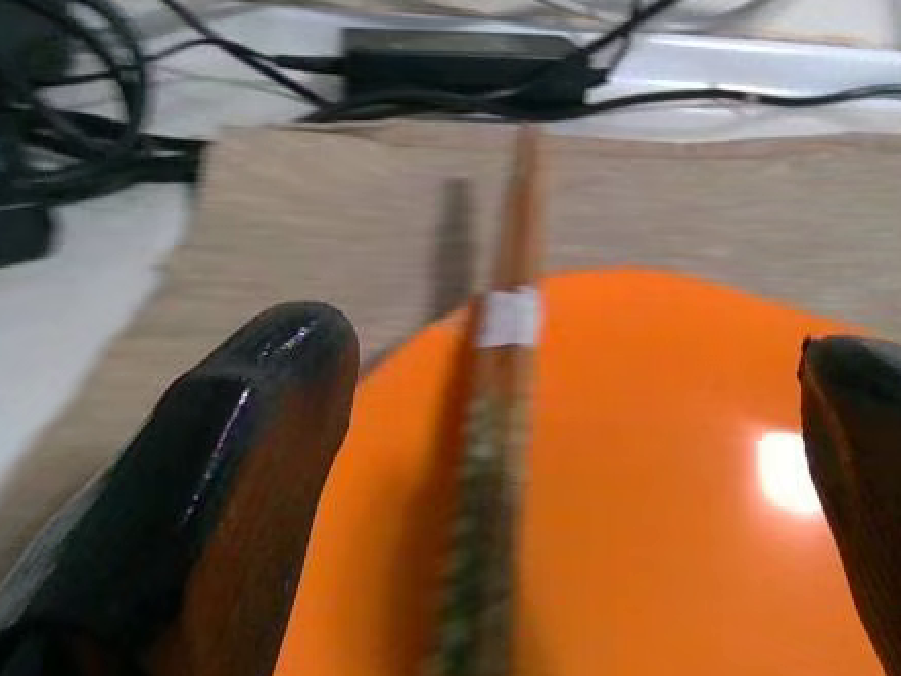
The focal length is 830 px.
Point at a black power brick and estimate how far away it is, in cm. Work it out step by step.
Position in the image: (381, 58)
Edge pixels: (342, 66), (599, 77)
Size in pixels = √((599 − 342)² + (77 − 66)²) = 257 px
True size ≈ 14.2 cm
Distance = focal length × true size / size in pixels = 830 × 14.2 / 257 = 45.9 cm
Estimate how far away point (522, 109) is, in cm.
45.0
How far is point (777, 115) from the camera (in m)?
0.497
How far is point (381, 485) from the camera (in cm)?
17.3
